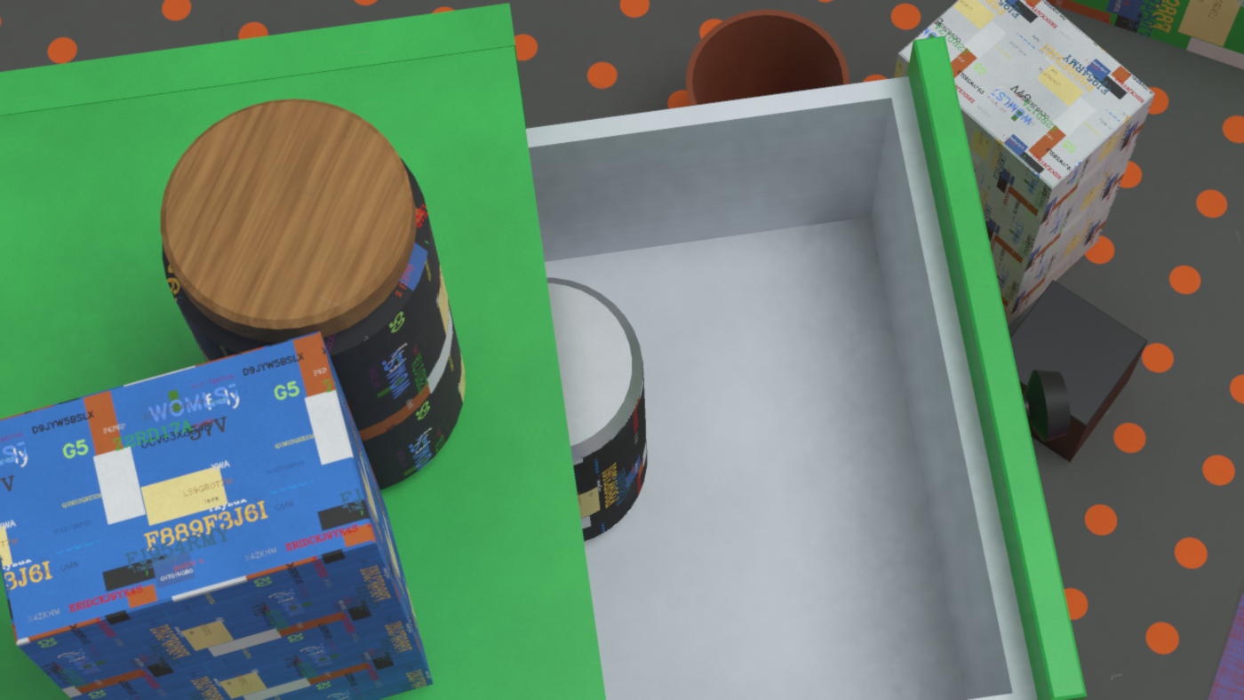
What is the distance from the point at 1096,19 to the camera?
1.260 m

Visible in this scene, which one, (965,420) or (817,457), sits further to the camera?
(817,457)

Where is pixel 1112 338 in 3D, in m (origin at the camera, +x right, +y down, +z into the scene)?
(0.230, -0.005, 1.141)

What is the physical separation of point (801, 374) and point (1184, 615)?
0.264 meters

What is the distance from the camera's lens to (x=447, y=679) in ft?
2.631

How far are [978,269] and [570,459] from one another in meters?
0.166

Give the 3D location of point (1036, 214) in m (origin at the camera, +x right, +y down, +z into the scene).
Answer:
(0.184, -0.060, 1.082)

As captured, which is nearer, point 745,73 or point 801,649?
point 801,649

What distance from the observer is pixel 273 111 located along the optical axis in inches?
27.99

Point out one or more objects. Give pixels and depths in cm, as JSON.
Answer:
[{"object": "jar", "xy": [322, 259], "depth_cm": 69.3}, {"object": "box", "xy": [206, 539], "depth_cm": 65.2}]

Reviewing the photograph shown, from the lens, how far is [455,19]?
2.925ft

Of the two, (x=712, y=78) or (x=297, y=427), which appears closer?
(x=297, y=427)

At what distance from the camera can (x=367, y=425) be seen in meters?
0.764

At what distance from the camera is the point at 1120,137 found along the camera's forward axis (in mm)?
1078

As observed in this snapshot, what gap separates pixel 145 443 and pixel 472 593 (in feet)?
0.586

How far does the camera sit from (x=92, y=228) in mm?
865

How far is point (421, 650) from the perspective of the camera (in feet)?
2.551

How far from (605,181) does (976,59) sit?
0.683 feet
